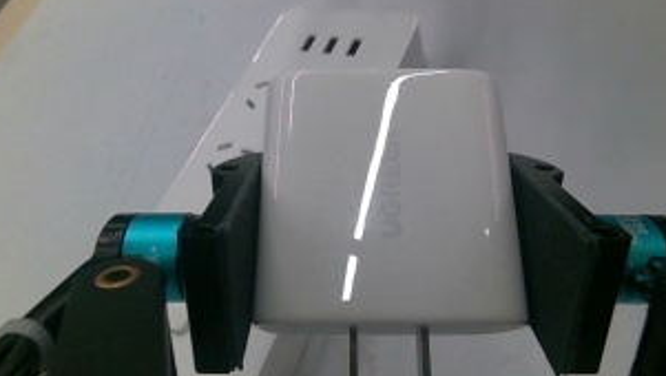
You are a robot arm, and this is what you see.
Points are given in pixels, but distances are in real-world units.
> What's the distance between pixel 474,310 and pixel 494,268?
Looks like 0.9 cm.
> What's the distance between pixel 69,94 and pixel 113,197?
Looks like 12.5 cm.
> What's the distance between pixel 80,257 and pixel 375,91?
Looks like 22.6 cm.
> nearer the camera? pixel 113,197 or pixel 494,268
Pixel 494,268 is nearer.
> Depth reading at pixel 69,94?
Estimated at 36.0 cm.
